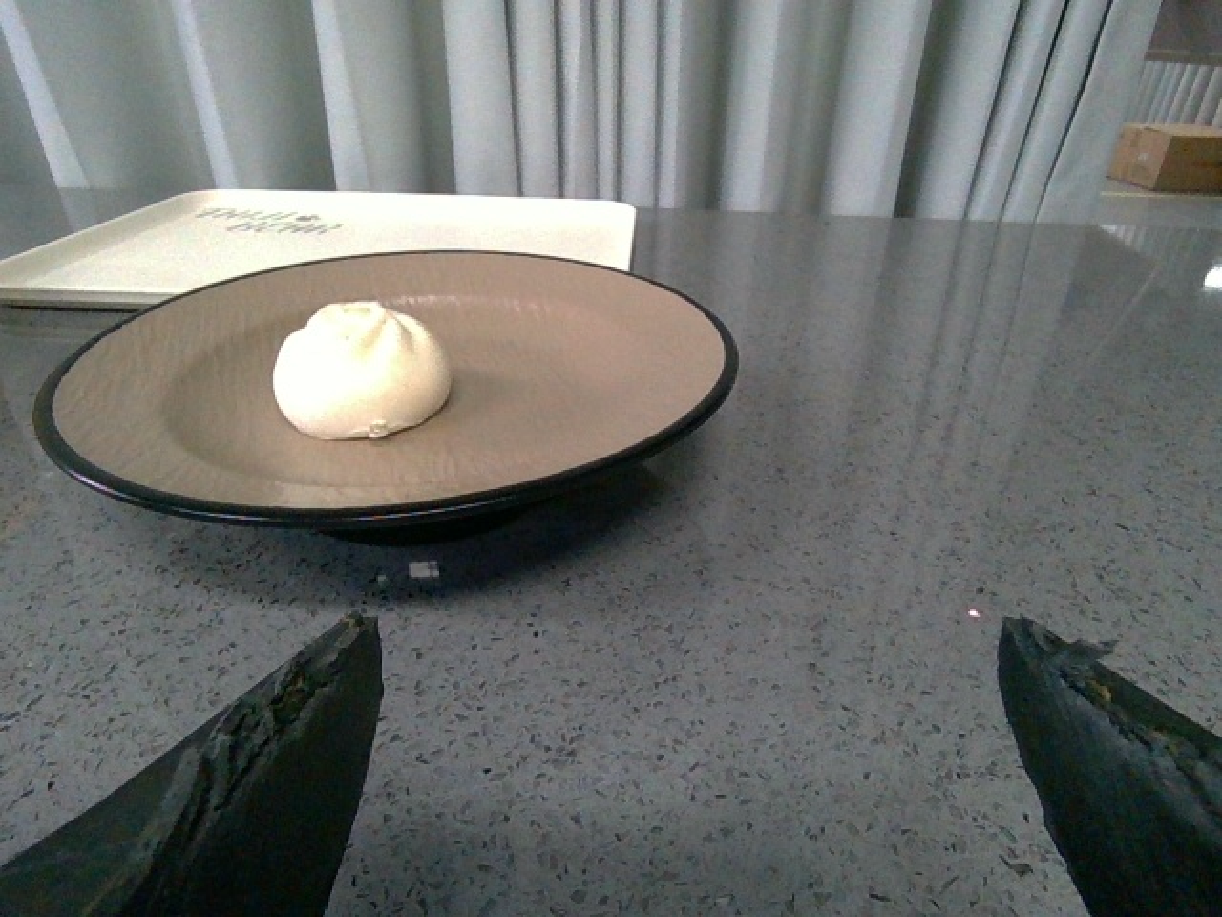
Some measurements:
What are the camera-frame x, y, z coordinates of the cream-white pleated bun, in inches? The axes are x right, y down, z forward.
[-3.1, -1.2, 9.4]

